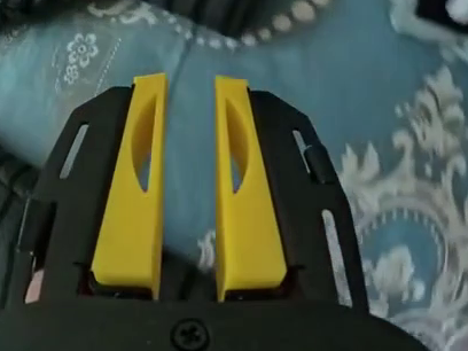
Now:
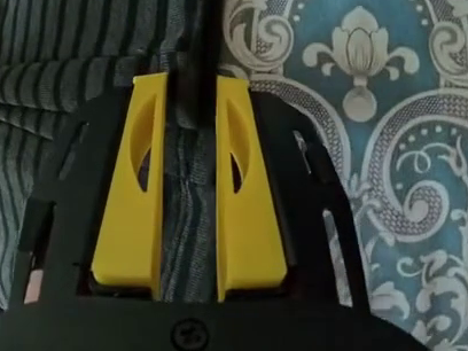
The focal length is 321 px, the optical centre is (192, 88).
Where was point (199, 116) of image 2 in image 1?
hidden
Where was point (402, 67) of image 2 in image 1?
[412, 292]
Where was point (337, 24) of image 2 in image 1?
[385, 252]
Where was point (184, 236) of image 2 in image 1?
out of view
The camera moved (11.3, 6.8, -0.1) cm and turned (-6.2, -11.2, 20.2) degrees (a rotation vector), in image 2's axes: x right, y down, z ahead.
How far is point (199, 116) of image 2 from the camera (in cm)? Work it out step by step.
In image 1: hidden, so can't triangulate
Depth ≈ 17.5 cm
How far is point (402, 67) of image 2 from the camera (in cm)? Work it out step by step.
In image 1: (412, 292)
Lens distortion: too large to triangulate
Depth ≈ 13.7 cm
